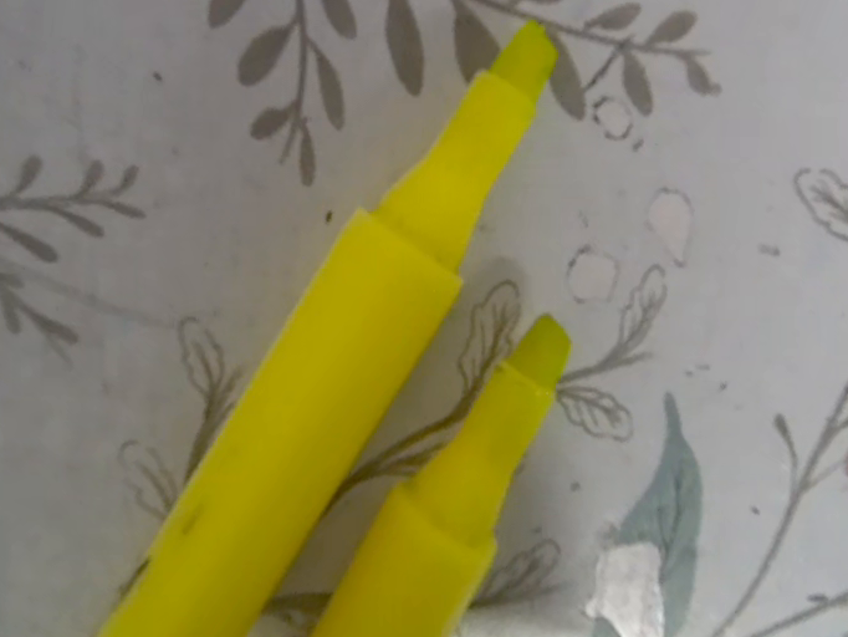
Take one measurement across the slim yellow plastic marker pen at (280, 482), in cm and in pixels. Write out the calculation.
Physical size ≈ 1.4 cm
Opposite edges: (214, 441), (322, 508)
Size in pixels = √((322 − 214)² + (508 − 441)²) = 127 px
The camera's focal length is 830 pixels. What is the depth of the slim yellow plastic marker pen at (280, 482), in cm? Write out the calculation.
Depth = focal length × physical size ÷ size in pixels = 830 × 1.4 ÷ 127 = 9.1 cm
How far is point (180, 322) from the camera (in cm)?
10.3
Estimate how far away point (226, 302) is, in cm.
10.3
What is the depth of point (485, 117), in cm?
9.3
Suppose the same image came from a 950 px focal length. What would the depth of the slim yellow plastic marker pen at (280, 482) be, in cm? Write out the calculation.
Depth = focal length × physical size ÷ size in pixels = 950 × 1.4 ÷ 127 = 10.5 cm
